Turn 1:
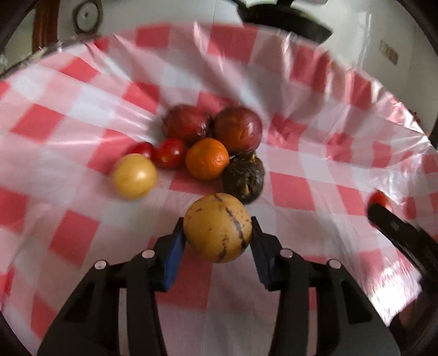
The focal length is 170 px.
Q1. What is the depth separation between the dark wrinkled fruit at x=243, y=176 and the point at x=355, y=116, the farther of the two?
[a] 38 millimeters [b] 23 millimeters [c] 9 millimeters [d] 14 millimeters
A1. [a] 38 millimeters

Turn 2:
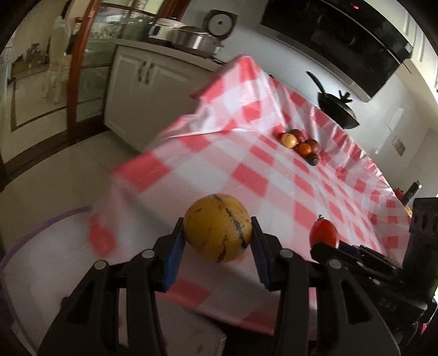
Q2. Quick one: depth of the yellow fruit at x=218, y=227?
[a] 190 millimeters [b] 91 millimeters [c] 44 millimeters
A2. [b] 91 millimeters

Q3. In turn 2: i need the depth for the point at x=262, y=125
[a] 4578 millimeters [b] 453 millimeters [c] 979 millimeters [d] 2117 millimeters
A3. [b] 453 millimeters

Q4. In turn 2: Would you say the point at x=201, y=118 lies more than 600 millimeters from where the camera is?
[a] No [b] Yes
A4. [a] No

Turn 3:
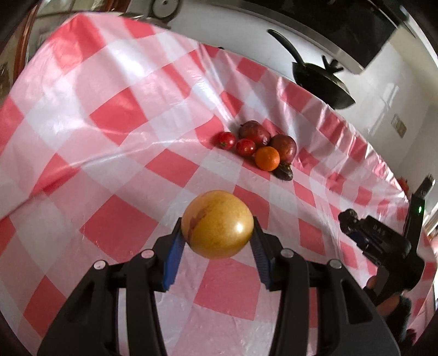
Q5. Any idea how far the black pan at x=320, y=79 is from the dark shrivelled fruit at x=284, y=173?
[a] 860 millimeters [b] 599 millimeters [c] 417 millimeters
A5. [c] 417 millimeters

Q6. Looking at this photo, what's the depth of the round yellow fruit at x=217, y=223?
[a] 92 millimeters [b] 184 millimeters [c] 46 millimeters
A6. [a] 92 millimeters

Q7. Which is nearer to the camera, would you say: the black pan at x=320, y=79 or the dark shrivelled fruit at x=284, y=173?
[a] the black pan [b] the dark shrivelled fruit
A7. [b] the dark shrivelled fruit

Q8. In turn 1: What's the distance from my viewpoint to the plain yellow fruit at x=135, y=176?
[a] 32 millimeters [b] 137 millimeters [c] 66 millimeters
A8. [b] 137 millimeters

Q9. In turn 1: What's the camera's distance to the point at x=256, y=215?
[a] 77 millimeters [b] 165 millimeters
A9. [b] 165 millimeters

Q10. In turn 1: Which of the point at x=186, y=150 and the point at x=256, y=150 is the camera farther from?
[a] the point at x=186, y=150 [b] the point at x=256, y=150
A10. [b] the point at x=256, y=150

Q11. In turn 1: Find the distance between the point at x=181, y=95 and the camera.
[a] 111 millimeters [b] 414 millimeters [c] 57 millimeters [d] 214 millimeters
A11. [d] 214 millimeters

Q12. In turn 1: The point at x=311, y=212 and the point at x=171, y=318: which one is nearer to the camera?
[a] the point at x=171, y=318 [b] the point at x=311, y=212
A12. [a] the point at x=171, y=318

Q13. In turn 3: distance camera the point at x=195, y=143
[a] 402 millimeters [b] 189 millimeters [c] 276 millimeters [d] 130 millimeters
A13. [c] 276 millimeters

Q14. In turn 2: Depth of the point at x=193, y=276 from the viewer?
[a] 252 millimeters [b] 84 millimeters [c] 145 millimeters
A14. [c] 145 millimeters

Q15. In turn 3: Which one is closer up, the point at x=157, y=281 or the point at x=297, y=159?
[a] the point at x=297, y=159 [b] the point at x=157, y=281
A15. [b] the point at x=157, y=281

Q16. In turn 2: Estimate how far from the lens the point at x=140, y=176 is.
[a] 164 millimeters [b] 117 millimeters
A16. [a] 164 millimeters

